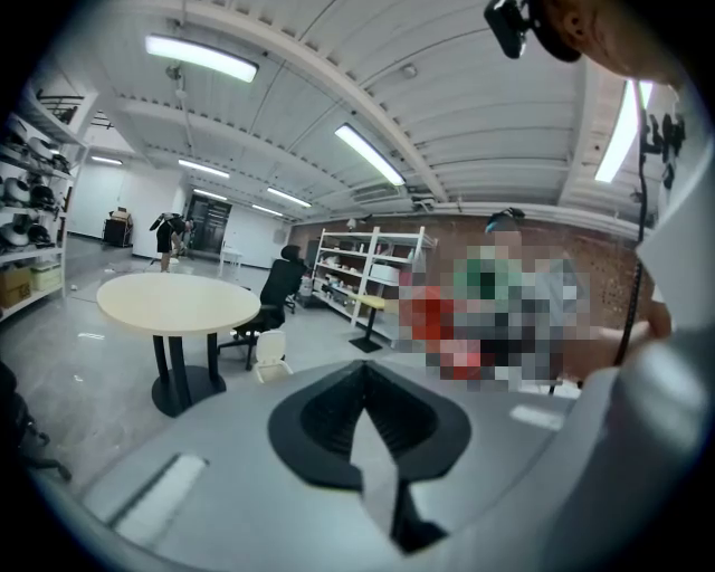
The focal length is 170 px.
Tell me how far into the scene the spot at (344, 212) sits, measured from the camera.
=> 4.97 meters
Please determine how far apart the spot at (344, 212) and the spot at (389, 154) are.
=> 3.02 meters
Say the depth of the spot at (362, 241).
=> 3.93 meters
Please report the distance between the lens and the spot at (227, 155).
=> 2.53 meters
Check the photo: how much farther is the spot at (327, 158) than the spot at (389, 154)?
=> 0.40 meters
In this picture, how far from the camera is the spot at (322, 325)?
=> 2.74 meters
